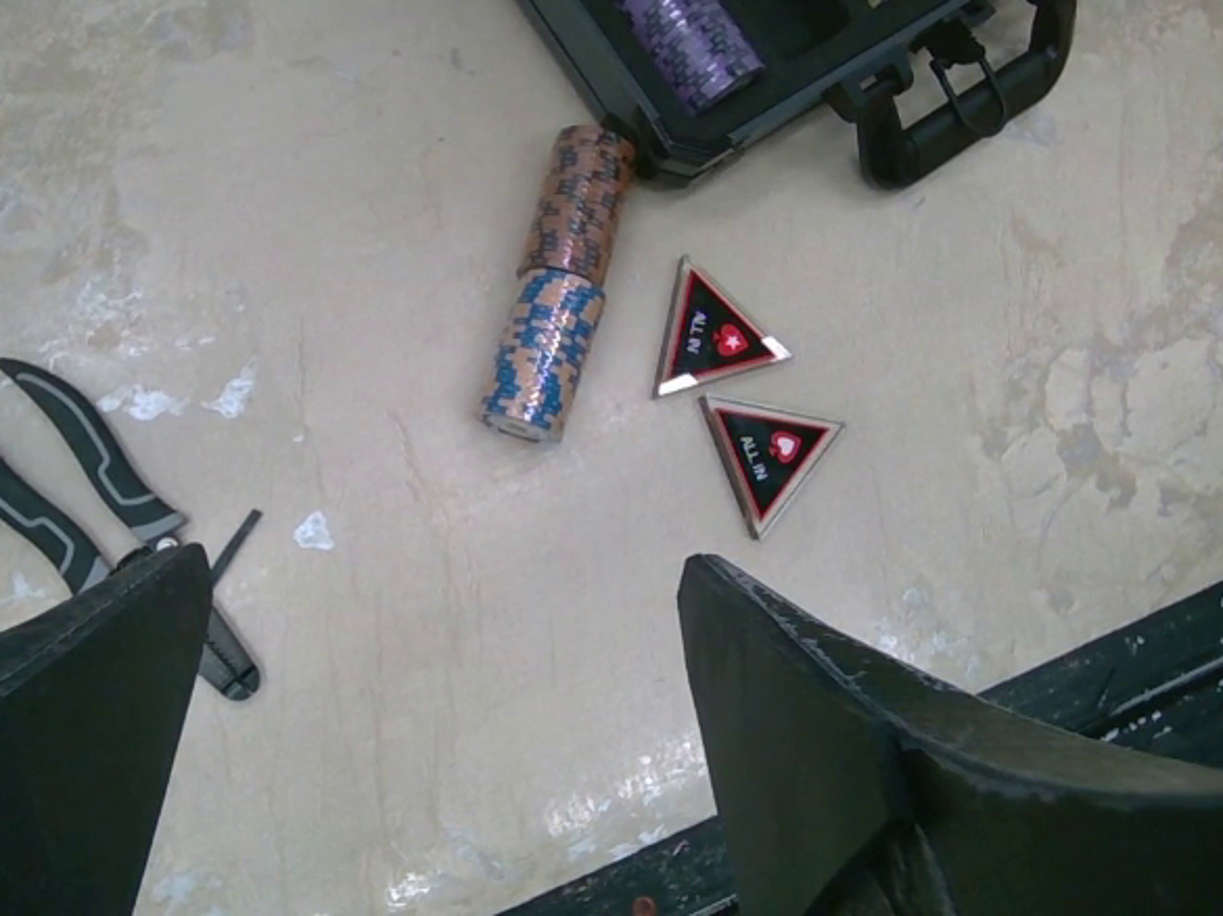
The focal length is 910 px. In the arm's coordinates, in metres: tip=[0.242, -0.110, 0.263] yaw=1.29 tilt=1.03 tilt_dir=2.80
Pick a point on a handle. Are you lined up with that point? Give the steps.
Handle: at (153, 519)
Where the gripper would land if it went straight down: (411, 581)
Gap right in the image ≈ -0.109 m
Gap up in the image ≈ 0.025 m
Image right, in the arm's axes = (cos(yaw), sin(yaw)) = (cos(1.29), sin(1.29)) = (0.277, 0.961)
Image up, in the arm's axes = (-sin(yaw), cos(yaw)) = (-0.961, 0.277)
Move = gap right · image right + gap up · image up = -0.109 · (0.277, 0.961) + 0.025 · (-0.961, 0.277) = (-0.054, -0.098) m
Target = tip + move = (0.242, -0.110) + (-0.054, -0.098) = (0.188, -0.208) m
Length of the move = √((-0.054)² + (-0.098)²) = 0.112 m
Lined up (within 0.02 m)? 0.112 ≥ 0.02, so no
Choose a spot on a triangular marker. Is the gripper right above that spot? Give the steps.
Triangular marker: at (720, 346)
Where the gripper would land if it went straight down: (411, 581)
Gap right in the image ≈ 0.141 m
Gap up in the image ≈ 0.108 m
Image right, in the arm's axes = (cos(yaw), sin(yaw)) = (cos(1.29), sin(1.29)) = (0.277, 0.961)
Image up, in the arm's axes = (-sin(yaw), cos(yaw)) = (-0.961, 0.277)
Move = gap right · image right + gap up · image up = 0.141 · (0.277, 0.961) + 0.108 · (-0.961, 0.277) = (-0.065, 0.165) m
Target = tip + move = (0.242, -0.110) + (-0.065, 0.165) = (0.177, 0.055) m
Length of the move = √((-0.065)² + 0.165²) = 0.177 m
Lined up (within 0.02 m)? 0.177 ≥ 0.02, so no
